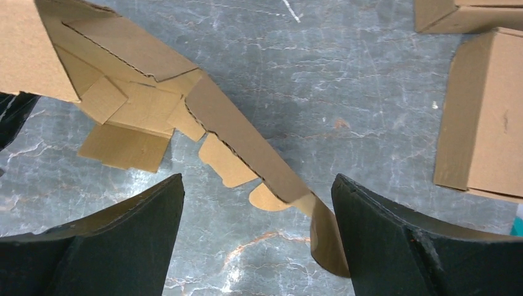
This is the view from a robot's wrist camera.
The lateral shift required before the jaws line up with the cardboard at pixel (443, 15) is two hundred one millimetres right.
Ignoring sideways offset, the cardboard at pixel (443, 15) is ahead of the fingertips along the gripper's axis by two hundred twelve millimetres.
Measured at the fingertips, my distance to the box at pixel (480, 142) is two hundred seventy-seven millimetres.
